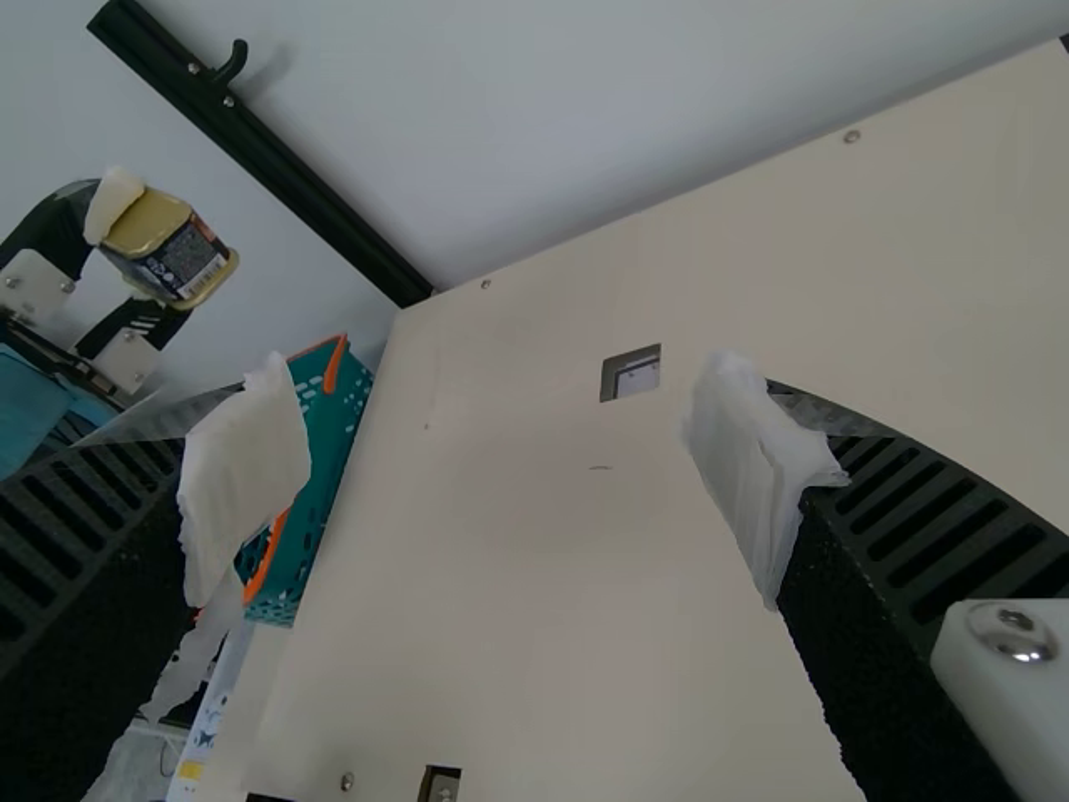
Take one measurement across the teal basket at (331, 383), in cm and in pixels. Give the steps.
Physical size ≈ 36.9 cm
Edges: (263, 621), (340, 337)
Apparent size = √((340 − 263)² + (621 − 337)²) = 294 px
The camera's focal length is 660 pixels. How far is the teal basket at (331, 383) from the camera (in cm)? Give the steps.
Depth = focal length × physical size ÷ apparent size = 660 × 36.9 ÷ 294 = 82.8 cm
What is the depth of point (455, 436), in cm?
70.9
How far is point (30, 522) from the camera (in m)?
0.07
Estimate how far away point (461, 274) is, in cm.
91.9
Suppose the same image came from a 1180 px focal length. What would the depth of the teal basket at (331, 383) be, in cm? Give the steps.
Depth = focal length × physical size ÷ apparent size = 1180 × 36.9 ÷ 294 = 148.1 cm
